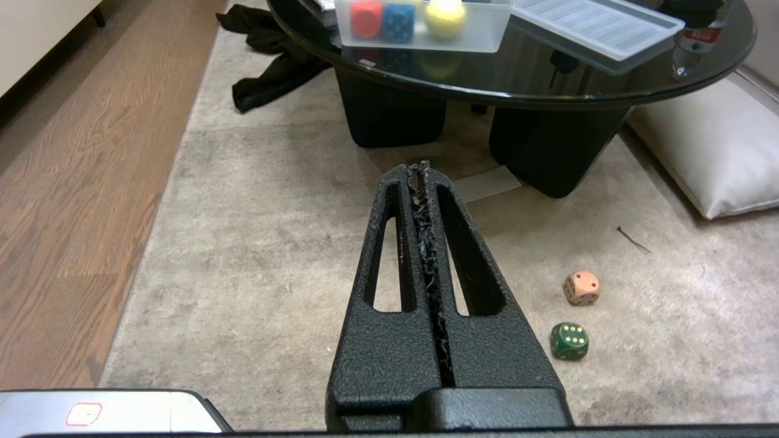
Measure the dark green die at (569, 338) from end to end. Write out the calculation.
Physical size ≈ 6.3 cm
Opposite edges: (569, 322), (569, 360)
Size in the image = 360 − 322 = 38 px
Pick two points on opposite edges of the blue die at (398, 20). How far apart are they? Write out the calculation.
Physical size ≈ 5.3 cm
Opposite edges: (397, 42), (399, 4)
Size in the image = √((399 − 397)² + (42 − 4)²) = 38 px
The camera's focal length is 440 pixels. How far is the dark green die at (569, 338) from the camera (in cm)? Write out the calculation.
Distance = focal length × physical size ÷ size in the image = 440 × 6.3 ÷ 38 = 72.9 cm
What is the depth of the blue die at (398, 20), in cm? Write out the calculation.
Distance = focal length × physical size ÷ size in the image = 440 × 5.3 ÷ 38 = 61.4 cm
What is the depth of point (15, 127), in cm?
121.8
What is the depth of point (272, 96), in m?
1.302
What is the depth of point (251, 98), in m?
1.263
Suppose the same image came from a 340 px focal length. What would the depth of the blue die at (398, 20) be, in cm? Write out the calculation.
Distance = focal length × physical size ÷ size in the image = 340 × 5.3 ÷ 38 = 47.4 cm
